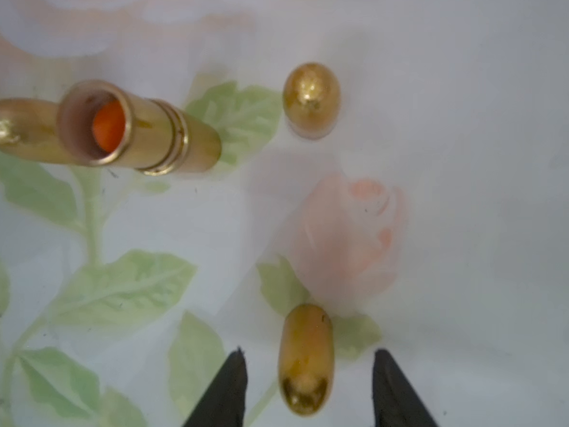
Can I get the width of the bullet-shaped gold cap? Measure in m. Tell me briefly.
About 0.017 meters.

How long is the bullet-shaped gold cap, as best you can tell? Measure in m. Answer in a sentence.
My estimate is 0.036 meters.

